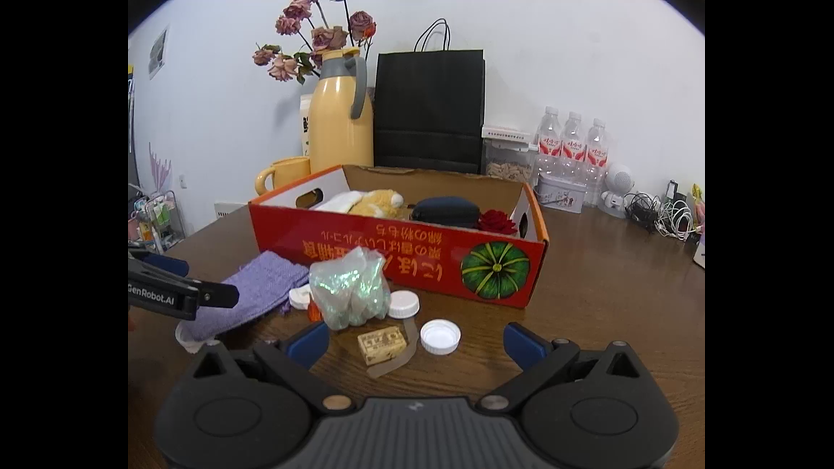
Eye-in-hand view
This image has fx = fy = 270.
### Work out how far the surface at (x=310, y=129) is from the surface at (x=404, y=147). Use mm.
~217 millimetres.

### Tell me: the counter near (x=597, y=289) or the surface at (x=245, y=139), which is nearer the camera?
The counter near (x=597, y=289).

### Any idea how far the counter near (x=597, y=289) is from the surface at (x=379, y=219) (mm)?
~255 millimetres.

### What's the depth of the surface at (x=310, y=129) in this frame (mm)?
~474 millimetres.

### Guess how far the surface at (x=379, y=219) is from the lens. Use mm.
~227 millimetres.

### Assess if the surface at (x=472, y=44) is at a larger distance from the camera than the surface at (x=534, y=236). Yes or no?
Yes.

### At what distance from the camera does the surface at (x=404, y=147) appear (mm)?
~576 millimetres.

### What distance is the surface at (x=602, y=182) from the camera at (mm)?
~524 millimetres.

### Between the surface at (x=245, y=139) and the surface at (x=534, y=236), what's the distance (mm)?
~1076 millimetres.

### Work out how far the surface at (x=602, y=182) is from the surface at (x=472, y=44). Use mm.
~472 millimetres.

